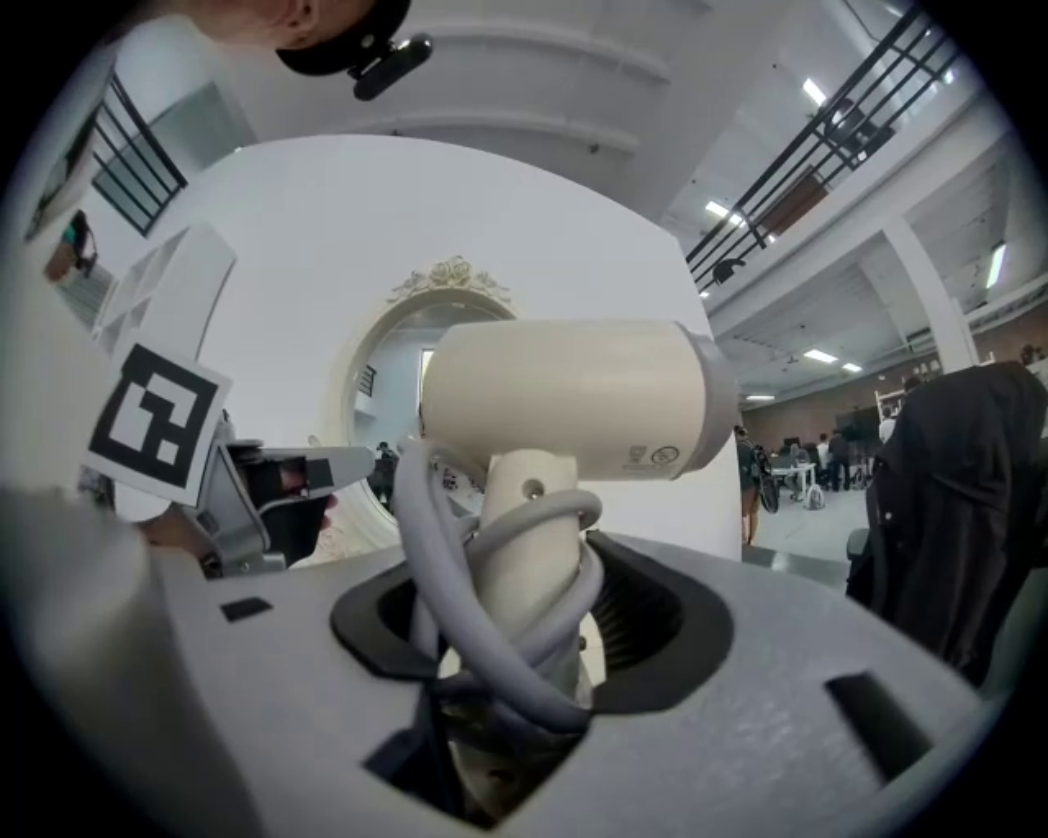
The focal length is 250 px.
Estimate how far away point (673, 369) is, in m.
0.09
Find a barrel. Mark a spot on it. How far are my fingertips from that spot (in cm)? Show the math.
Where the fingertips would meet: pixel (511, 529), depth ≈ 10.7 cm
Barrel: pixel (565, 400), depth ≈ 9.2 cm
Ahead = object depth - fingertip depth = 9.2 - 10.7 = -1.5 cm
Right of the fingertips ≈ 2.1 cm
Down from the fingertips ≈ -5.8 cm
Total distance = √(ahead² + right² + down²) = √((-1.5)² + 2.1² + (-5.8)²) = 6.3 cm
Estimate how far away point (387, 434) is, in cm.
52.8
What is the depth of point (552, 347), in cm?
9.6
